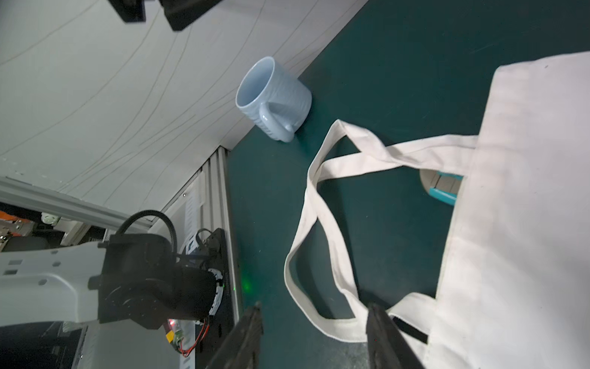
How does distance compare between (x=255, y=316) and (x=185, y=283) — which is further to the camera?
(x=185, y=283)

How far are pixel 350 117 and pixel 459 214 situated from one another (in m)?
0.190

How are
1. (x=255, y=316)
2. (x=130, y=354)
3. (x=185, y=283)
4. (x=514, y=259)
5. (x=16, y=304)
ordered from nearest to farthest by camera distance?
(x=255, y=316)
(x=514, y=259)
(x=16, y=304)
(x=185, y=283)
(x=130, y=354)

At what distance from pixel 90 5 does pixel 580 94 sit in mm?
588

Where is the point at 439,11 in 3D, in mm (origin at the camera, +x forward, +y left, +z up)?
(321, -191, 213)

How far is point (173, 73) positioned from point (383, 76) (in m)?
0.367

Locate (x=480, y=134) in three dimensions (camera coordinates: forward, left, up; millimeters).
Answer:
(225, -172, 43)

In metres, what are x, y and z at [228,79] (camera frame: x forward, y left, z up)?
(0.487, 0.128, 0.190)

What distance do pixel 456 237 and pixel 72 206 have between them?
28.79 inches

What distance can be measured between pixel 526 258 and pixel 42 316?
0.410m

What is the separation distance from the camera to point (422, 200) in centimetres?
24.2

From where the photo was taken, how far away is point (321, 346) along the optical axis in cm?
25.2

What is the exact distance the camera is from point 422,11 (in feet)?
1.119

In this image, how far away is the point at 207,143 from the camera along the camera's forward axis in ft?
1.858

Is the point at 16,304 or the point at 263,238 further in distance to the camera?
the point at 263,238

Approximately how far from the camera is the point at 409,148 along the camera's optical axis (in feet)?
0.880

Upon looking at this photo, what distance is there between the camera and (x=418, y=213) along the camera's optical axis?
240mm

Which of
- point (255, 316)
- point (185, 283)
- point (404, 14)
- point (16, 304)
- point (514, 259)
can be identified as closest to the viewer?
point (255, 316)

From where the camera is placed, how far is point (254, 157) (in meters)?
0.476

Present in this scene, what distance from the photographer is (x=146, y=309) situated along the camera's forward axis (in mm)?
281

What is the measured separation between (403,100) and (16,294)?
427mm

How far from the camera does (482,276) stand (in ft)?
0.610
